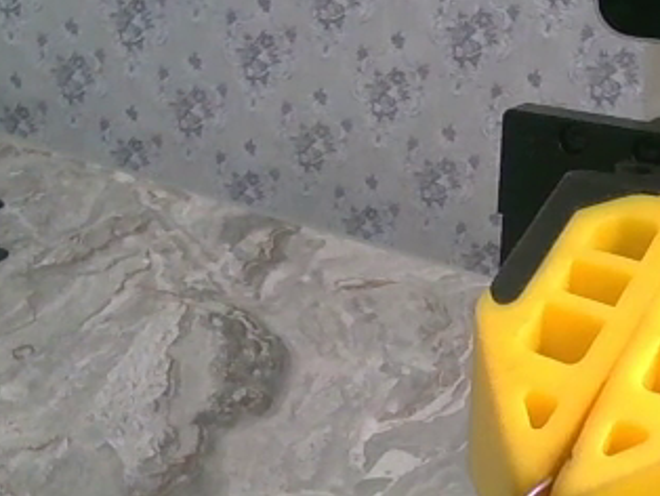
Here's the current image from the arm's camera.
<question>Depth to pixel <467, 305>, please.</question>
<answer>about 629 mm</answer>
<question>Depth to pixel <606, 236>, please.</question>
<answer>about 135 mm</answer>
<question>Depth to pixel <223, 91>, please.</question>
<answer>about 761 mm</answer>
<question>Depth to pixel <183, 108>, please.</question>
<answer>about 782 mm</answer>
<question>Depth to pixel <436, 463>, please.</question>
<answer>about 482 mm</answer>
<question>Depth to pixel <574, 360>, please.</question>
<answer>about 122 mm</answer>
